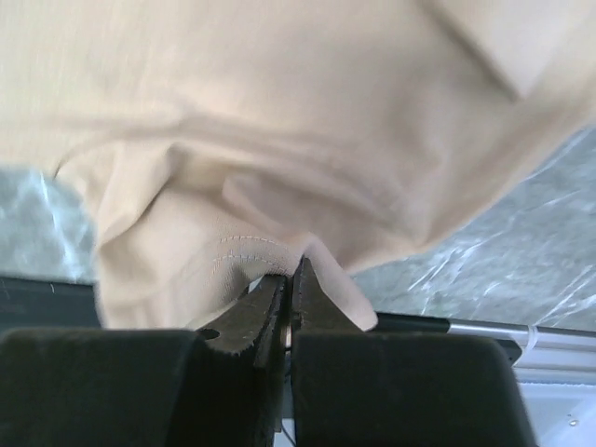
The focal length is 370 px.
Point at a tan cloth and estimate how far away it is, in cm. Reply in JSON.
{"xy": [233, 137], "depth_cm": 17.4}
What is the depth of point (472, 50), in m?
0.17
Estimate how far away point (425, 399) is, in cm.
3.0
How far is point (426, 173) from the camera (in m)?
0.20
